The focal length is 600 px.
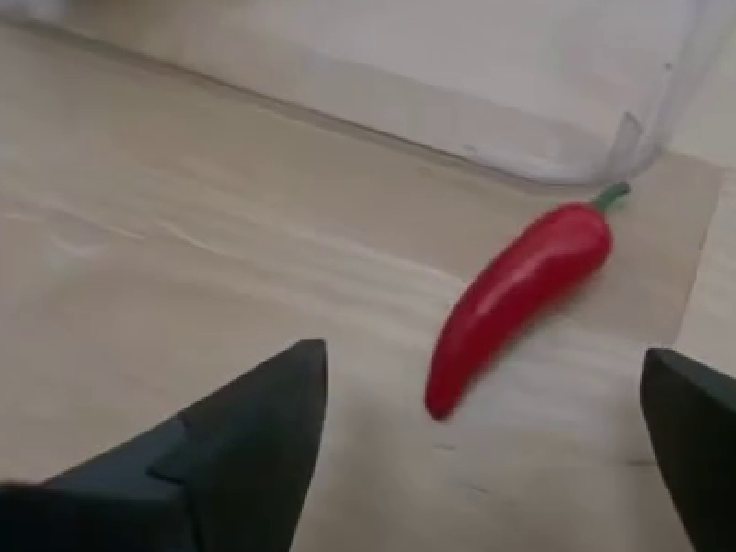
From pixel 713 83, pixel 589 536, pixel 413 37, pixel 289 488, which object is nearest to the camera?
pixel 289 488

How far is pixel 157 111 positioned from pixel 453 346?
0.112 metres

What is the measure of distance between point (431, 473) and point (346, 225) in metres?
0.062

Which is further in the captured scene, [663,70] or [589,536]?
[663,70]

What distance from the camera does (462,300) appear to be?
127 millimetres

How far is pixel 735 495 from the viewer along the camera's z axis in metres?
0.075

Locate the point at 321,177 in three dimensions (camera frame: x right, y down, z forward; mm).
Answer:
(-12, -25, 156)

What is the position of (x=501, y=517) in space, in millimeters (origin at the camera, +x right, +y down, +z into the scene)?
(27, 49, 118)

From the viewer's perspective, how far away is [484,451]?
123 millimetres

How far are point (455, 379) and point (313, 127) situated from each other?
0.079 m

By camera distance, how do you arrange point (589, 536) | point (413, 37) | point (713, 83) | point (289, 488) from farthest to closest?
point (413, 37), point (713, 83), point (589, 536), point (289, 488)

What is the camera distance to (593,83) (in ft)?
0.486

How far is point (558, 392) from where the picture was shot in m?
0.124

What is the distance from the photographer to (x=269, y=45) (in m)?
0.176

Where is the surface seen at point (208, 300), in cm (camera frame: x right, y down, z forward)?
(-3.8, 0.6, 15.0)

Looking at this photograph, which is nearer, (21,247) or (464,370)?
(464,370)

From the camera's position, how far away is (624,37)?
151mm

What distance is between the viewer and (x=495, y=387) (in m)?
0.127

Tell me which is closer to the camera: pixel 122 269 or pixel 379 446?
pixel 379 446

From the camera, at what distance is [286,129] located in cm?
16.4

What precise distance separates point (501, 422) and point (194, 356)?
0.239 feet

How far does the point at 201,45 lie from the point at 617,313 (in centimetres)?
14.0

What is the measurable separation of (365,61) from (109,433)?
4.49 inches
